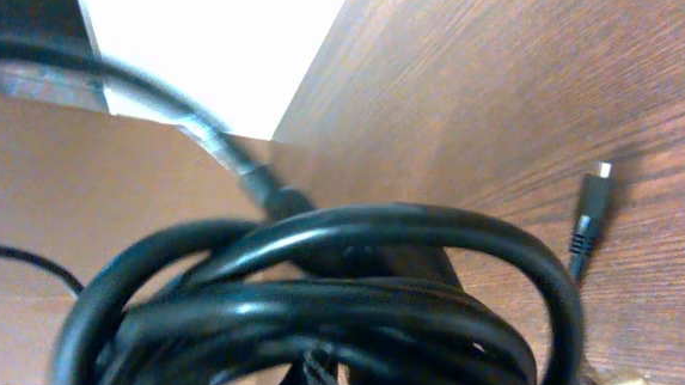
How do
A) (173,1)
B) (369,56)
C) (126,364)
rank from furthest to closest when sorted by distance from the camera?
(173,1) → (369,56) → (126,364)

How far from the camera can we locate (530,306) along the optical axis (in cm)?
21.3

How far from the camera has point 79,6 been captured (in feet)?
1.950

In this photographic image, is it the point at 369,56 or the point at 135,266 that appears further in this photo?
the point at 369,56

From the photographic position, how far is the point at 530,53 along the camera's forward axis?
0.768ft

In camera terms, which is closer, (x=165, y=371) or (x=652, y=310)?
(x=165, y=371)

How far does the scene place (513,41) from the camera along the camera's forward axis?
0.248m

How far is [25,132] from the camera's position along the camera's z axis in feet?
2.602

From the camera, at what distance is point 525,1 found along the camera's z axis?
0.242 metres

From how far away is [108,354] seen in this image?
74 millimetres

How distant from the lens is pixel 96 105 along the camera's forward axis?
853 millimetres

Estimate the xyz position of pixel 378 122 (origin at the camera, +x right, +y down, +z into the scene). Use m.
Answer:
(0.039, -0.076, 0.423)

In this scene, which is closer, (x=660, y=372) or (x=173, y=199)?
(x=660, y=372)

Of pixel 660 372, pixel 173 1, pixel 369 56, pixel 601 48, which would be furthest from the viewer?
pixel 173 1

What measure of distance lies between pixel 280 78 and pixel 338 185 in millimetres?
361

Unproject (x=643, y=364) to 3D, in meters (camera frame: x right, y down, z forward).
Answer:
(0.125, 0.071, 0.158)

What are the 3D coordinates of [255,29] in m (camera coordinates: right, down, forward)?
(-0.145, -0.271, 0.643)

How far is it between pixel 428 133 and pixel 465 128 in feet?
0.160

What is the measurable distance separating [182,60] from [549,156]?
685 millimetres

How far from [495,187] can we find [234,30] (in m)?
0.553

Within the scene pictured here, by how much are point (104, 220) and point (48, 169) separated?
151 mm

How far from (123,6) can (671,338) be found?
0.731 meters

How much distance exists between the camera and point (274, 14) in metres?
0.612
